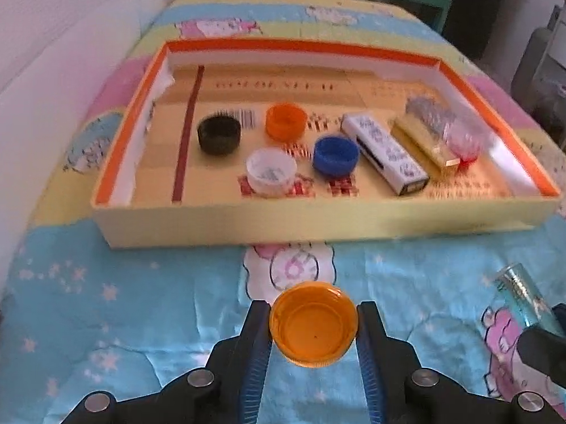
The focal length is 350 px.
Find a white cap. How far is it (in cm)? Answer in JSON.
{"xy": [270, 171], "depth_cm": 21.4}
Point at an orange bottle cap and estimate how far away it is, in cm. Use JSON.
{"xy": [313, 330], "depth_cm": 12.1}
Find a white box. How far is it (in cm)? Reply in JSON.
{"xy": [384, 161], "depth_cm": 23.2}
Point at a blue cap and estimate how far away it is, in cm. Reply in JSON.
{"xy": [336, 156], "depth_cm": 23.9}
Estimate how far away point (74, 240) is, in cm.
16.7
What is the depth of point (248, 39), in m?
0.31
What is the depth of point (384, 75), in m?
0.36
